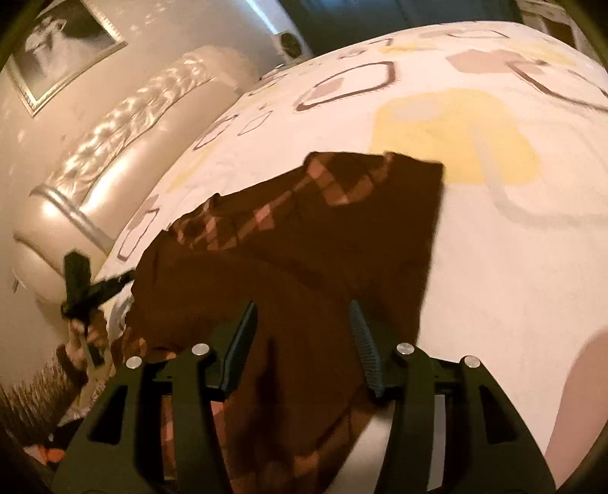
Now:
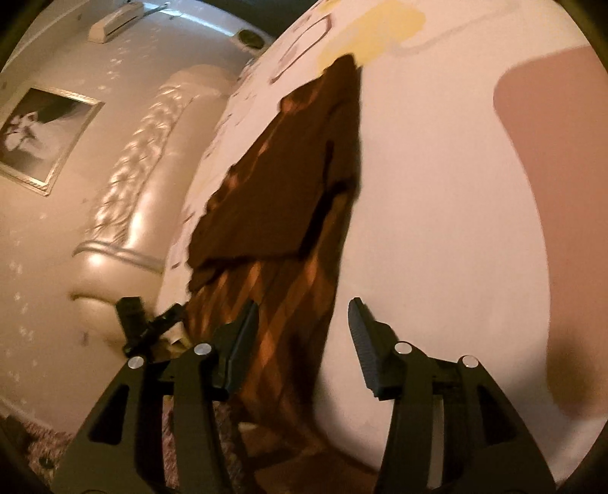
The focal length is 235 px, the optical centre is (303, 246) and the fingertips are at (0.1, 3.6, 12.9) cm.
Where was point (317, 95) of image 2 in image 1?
[370, 194]
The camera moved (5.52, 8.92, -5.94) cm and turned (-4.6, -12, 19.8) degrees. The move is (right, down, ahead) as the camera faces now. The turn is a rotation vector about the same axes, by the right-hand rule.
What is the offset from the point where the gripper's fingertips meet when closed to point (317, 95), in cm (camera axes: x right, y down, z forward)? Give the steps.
Match in image 1: (370, 194)
Lens distortion: large, but it mostly cancels out here
With the camera's turn undone = (370, 194) rotated by (4.6, 12, -19.8) degrees = (401, 138)
Disparity in x = 401 - 317 = 84 px
Pixels from centre = 401 - 303 = 98 px
Depth = (focal length * move right - pixels from centre * move ahead) / disparity = (235 * 5.52 - 98 * (-5.94)) / 84 = (1297.2 - (-582.12)) / 84 = 1879.32 / 84 = 22.4 cm
Right of the camera: about 1.6 cm
Down from the camera: about -16.8 cm
Offset = (right, down, depth) - fingertips = (1.6, -16.8, 22.4) - (0.1, 3.6, 12.9) = (1.5, -20.4, 9.5) cm
Between the fingers? no
